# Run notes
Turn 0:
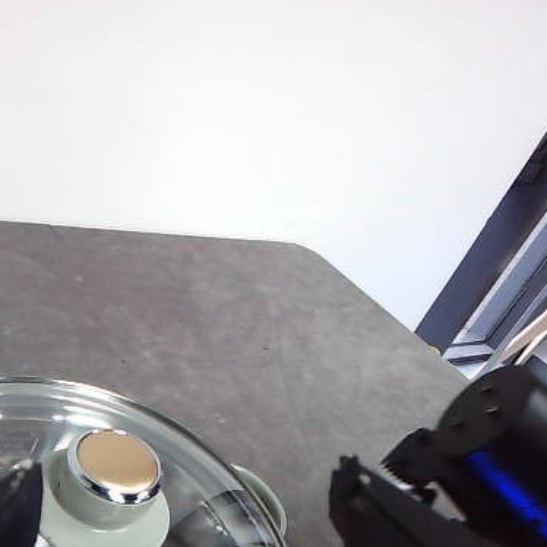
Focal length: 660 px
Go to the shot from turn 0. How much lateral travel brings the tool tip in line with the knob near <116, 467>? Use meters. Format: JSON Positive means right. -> {"right_m": -0.03}
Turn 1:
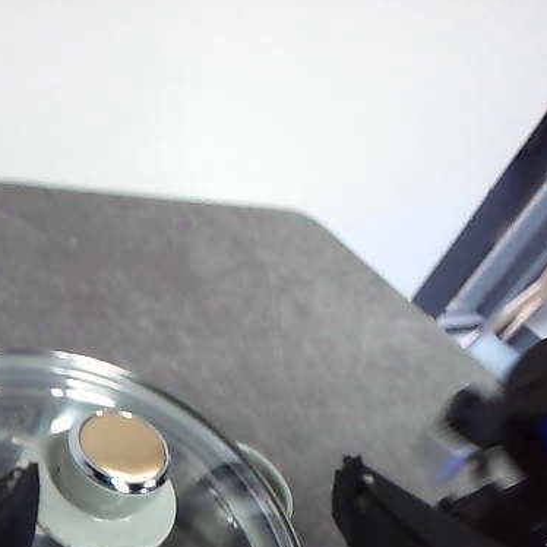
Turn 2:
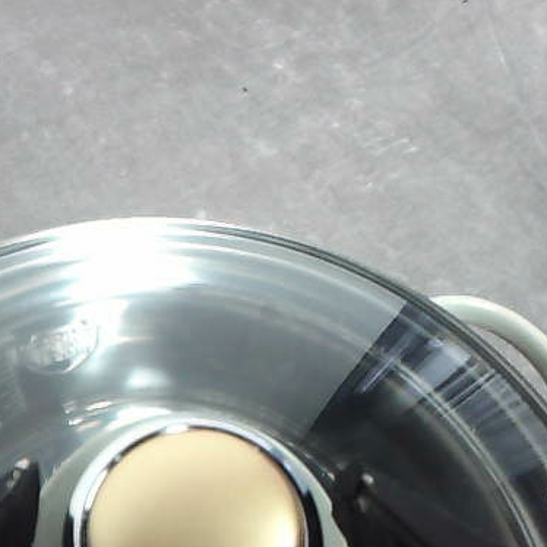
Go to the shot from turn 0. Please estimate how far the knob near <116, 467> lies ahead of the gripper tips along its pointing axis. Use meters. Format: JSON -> {"answer_m": 0.14}
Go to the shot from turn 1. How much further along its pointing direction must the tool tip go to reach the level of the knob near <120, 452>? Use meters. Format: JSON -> {"answer_m": 0.13}
